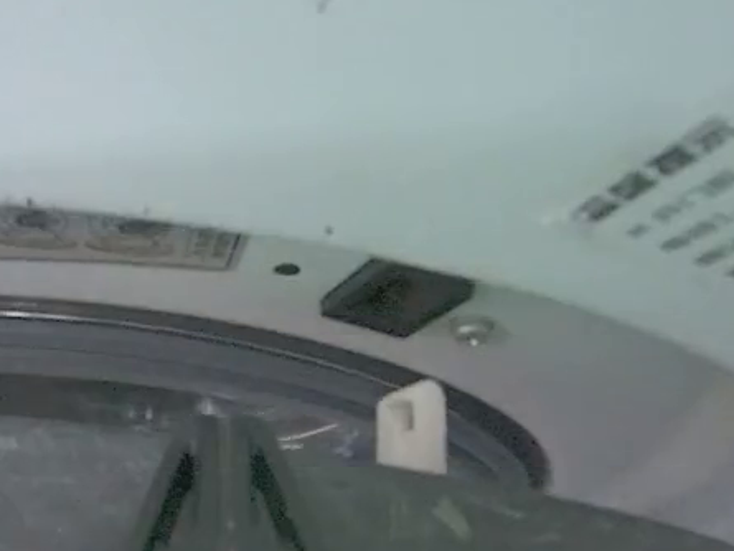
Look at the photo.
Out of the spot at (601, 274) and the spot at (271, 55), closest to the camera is the spot at (271, 55).
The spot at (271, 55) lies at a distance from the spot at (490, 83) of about 2.2 centimetres.
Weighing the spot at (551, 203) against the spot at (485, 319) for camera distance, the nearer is the spot at (551, 203).
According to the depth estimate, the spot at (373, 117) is 9.1 centimetres from the camera.
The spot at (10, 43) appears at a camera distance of 7.9 centimetres.
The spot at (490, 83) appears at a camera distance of 8.8 centimetres.
